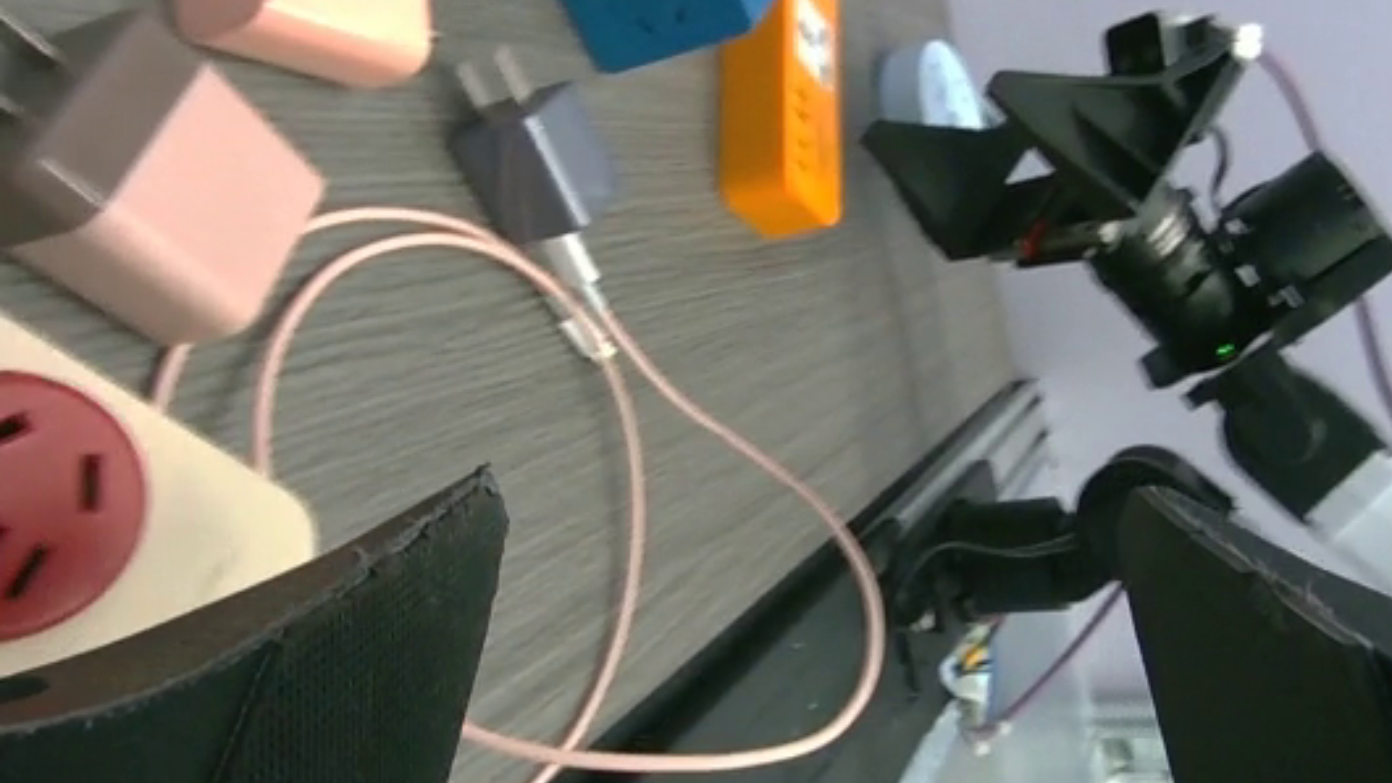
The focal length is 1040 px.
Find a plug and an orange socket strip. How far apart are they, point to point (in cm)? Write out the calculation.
Plug: at (153, 195), depth ≈ 16.8 cm
Orange socket strip: at (778, 156), depth ≈ 39.5 cm
Offset across the image ≈ 10.3 cm
Depth offset = 39.5 − 16.8 = 22.7 cm
Distance = √(offset across the image² + depth offset²) = √(10.3² + 22.7²) = 24.9 cm
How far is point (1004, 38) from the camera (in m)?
0.810
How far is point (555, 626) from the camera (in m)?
0.284
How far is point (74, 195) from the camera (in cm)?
15.8
